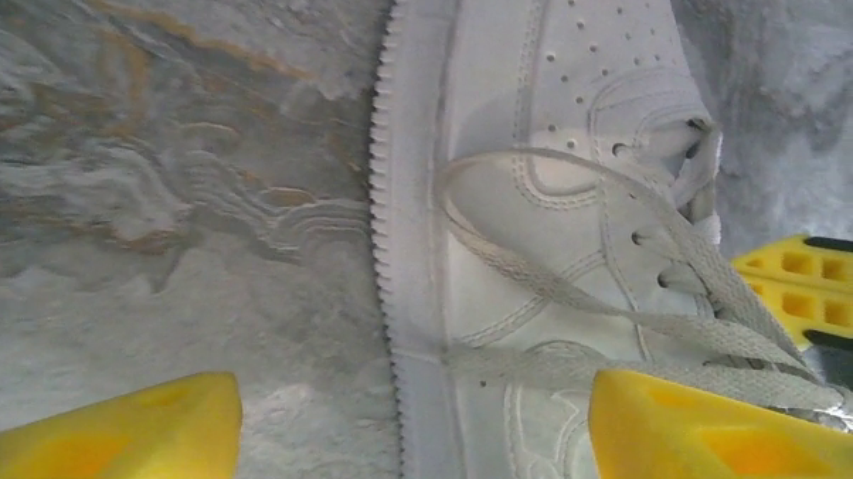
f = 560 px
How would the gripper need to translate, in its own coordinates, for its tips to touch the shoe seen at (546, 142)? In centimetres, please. Right by 3.7 cm / up by 1.8 cm / forward by 7.7 cm
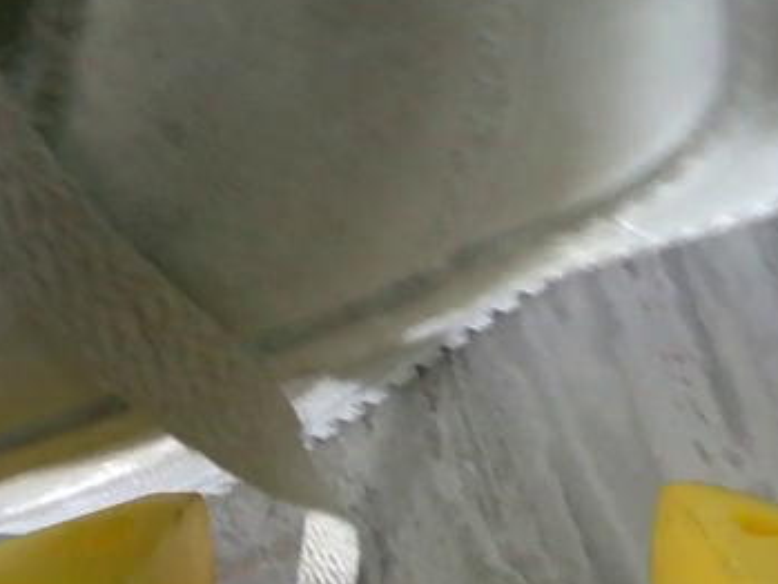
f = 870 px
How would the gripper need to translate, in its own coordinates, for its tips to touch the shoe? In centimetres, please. Left by 0.2 cm / up by 5.9 cm / back by 1.8 cm
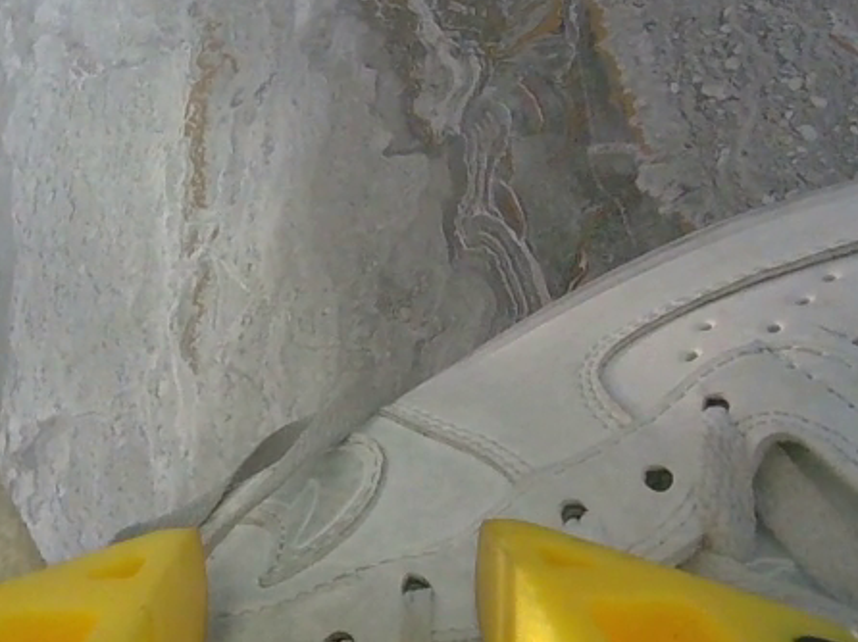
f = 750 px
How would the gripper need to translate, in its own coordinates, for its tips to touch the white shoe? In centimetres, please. Right by 5.8 cm / up by 1.3 cm / forward by 2.0 cm
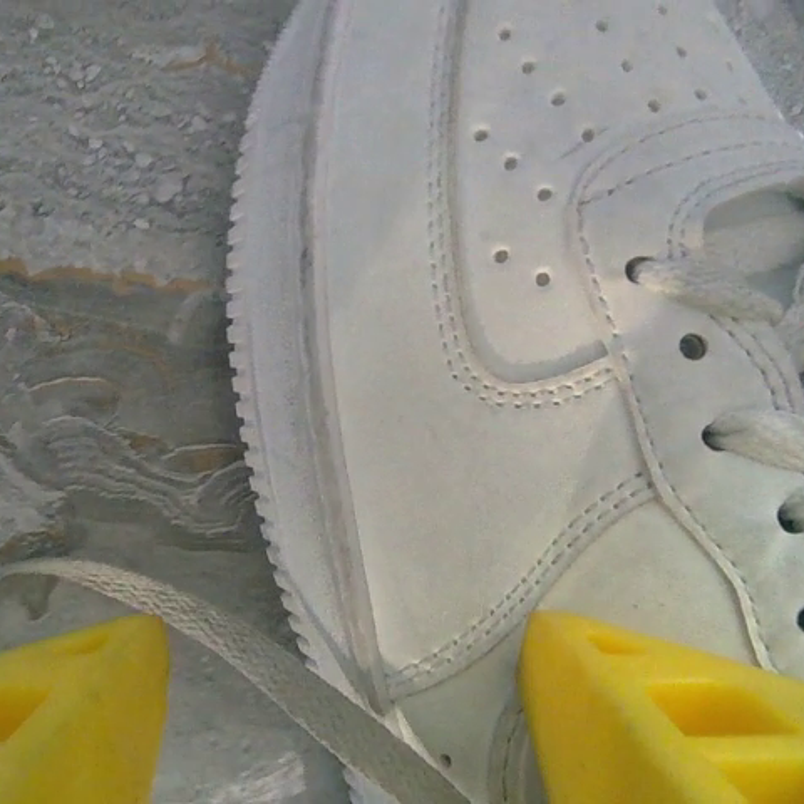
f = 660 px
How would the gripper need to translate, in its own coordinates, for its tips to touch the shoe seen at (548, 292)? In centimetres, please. Right by 2.9 cm / up by 4.5 cm / forward by 2.4 cm
